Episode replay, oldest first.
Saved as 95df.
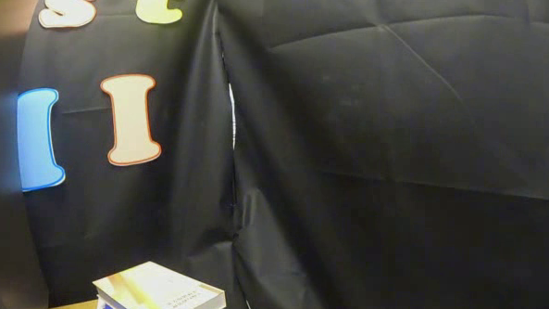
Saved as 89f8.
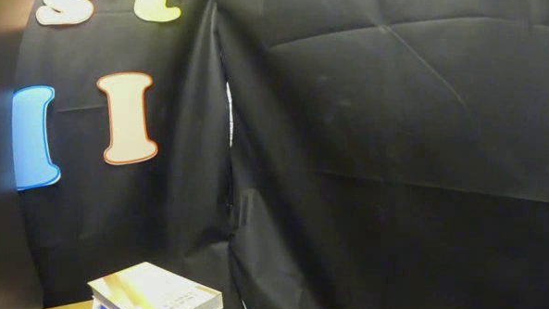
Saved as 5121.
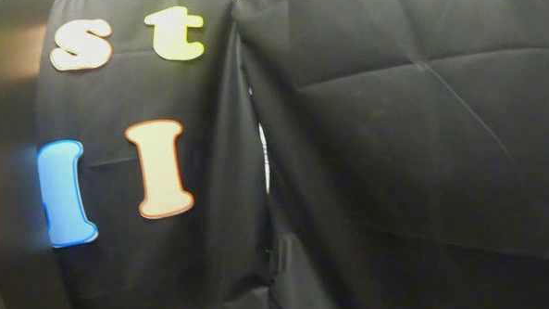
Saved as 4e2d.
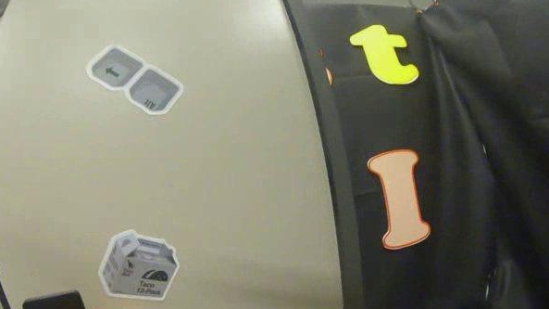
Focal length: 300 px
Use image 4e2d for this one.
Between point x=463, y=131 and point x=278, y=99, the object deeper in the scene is point x=463, y=131.
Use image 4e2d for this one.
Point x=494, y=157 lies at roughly 72.3 cm from the camera.
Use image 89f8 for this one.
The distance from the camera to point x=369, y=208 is 59.8 cm.
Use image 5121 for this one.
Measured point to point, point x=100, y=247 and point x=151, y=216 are 17.1 cm apart.
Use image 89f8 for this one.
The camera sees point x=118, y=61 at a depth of 75.3 cm.
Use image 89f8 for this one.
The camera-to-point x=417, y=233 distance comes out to 52.0 cm.
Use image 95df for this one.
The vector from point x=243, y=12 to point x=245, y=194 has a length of 68.4 cm.
